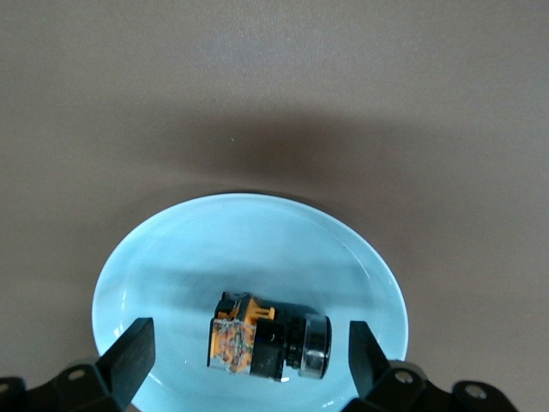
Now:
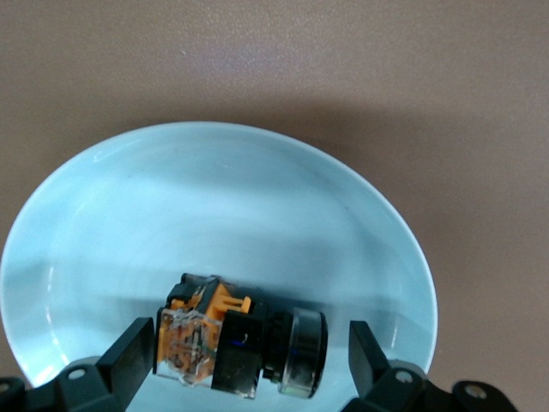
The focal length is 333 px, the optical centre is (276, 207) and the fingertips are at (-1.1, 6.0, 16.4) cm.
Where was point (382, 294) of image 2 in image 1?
[367, 296]
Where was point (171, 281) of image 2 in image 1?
[214, 297]
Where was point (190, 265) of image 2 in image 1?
[228, 285]
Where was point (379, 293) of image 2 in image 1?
[365, 295]
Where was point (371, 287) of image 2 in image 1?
[359, 291]
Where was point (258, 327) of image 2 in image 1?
[281, 329]
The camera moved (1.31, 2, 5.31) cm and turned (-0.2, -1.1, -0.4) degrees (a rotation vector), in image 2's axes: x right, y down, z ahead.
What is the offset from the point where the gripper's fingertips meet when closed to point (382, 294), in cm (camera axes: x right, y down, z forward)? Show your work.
Match in image 1: (367, 296)
Lens distortion: small
Corrected for the turn = (367, 296) rotated by (0.2, 1.1, 0.4) degrees = (373, 296)
Shift in x = 373 - 382 = -9 px, too small to triangulate
Depth by eye ~ 14.4 cm
Right of the camera = (x - centre x) * depth / focal length = (382 - 276) * 14.4 / 333 = 4.6 cm
Down from the camera = (y - centre y) * depth / focal length = (294 - 207) * 14.4 / 333 = 3.8 cm
Offset = (right, down, depth) - fingertips = (4.6, 3.8, 14.4) - (-1.1, 6.0, 16.4) = (5.7, -2.2, -2.0) cm
Between the fingers? no
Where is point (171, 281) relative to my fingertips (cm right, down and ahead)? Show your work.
Match in image 1: (214, 297)
Lens distortion: small
Corrected for the turn = (214, 297) rotated by (0.2, 1.1, 0.4) degrees = (220, 295)
Shift in x = 220 - 171 = 49 px
Pixels from centre = 220 - 276 = -56 px
Depth = (focal length * move right - pixels from centre * move ahead) / shift = (333 * 1.31 - (-56) * 5.31) / 49 = (436.23 - (-297.36)) / 49 = 733.59 / 49 = 15.0 cm
Right of the camera = (x - centre x) * depth / focal length = (171 - 276) * 15.0 / 333 = -4.7 cm
Down from the camera = (y - centre y) * depth / focal length = (281 - 207) * 15.0 / 333 = 3.3 cm
Offset = (right, down, depth) - fingertips = (-4.7, 3.3, 15.0) - (-1.1, 6.0, 16.4) = (-3.6, -2.7, -1.4) cm
Between the fingers? no
